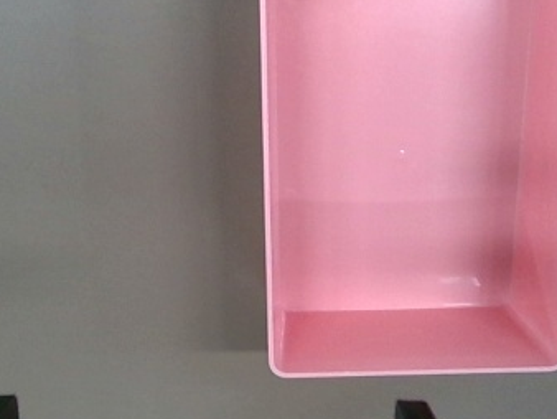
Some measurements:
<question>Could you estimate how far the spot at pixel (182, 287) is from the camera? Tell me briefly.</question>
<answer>The spot at pixel (182, 287) sits 60.1cm from the camera.</answer>
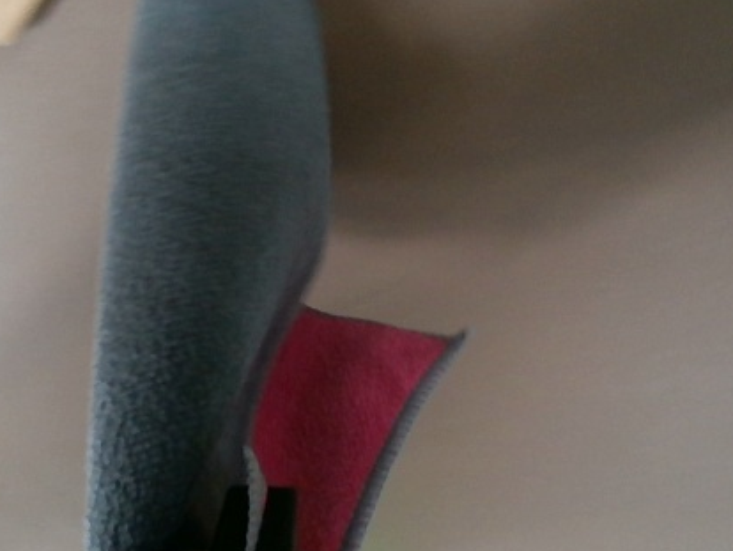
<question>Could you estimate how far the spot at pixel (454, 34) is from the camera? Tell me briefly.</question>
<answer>The spot at pixel (454, 34) sits 23.1cm from the camera.</answer>
